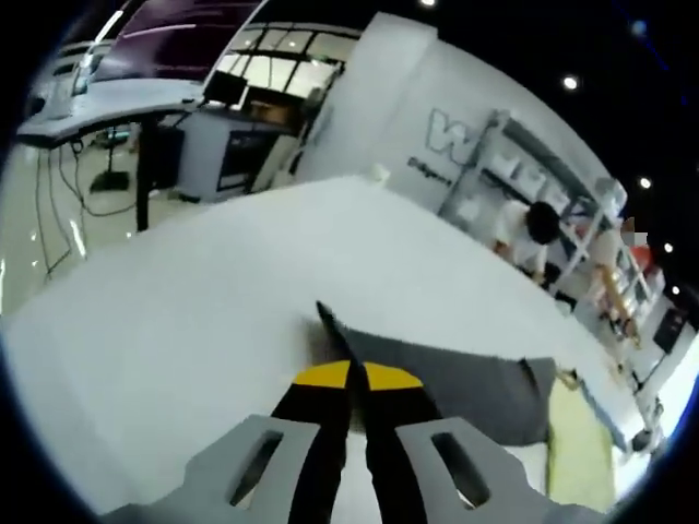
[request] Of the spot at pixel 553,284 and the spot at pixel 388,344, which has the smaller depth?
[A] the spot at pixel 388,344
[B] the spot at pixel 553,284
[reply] [A]
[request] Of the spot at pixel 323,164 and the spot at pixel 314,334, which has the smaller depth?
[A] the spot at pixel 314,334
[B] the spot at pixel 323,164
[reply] [A]
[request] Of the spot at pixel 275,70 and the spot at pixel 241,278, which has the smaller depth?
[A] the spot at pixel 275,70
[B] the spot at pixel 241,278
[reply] [B]
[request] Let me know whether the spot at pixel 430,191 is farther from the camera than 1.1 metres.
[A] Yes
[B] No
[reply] [A]
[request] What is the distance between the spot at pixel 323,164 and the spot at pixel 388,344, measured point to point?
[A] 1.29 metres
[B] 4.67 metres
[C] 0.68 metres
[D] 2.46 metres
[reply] [D]
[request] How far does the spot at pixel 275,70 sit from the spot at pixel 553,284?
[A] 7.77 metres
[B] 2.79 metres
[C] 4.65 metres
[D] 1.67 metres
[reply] [C]
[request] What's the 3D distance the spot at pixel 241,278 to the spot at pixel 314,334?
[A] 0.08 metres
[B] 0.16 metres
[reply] [A]
